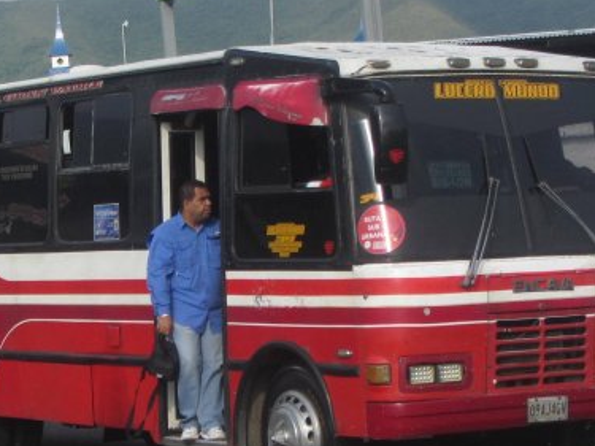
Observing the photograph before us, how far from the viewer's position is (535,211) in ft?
35.3

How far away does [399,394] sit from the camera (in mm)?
10073

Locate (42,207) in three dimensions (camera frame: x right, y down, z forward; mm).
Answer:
(-1843, -114, 13162)

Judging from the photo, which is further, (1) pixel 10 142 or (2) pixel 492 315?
(1) pixel 10 142

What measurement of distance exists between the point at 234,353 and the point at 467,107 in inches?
82.1

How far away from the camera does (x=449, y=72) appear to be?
10715 millimetres

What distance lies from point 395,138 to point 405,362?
1.25 meters

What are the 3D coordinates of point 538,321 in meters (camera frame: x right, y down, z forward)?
(1.39, 0.57, 10.56)

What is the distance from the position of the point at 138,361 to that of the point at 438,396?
8.63 feet

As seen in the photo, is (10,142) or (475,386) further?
(10,142)

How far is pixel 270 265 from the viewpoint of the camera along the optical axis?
36.0 feet

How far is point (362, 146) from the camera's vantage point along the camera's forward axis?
10.4 metres

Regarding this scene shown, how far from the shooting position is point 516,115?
10.9m

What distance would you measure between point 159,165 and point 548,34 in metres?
16.4

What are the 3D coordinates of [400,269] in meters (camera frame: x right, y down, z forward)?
(0.57, 0.26, 10.18)

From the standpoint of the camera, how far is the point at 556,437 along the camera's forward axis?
1157cm

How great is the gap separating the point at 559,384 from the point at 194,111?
2.97 metres

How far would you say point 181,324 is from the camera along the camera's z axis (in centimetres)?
1148

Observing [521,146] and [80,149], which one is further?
[80,149]

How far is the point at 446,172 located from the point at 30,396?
4127mm

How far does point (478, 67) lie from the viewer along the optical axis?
10.8 m
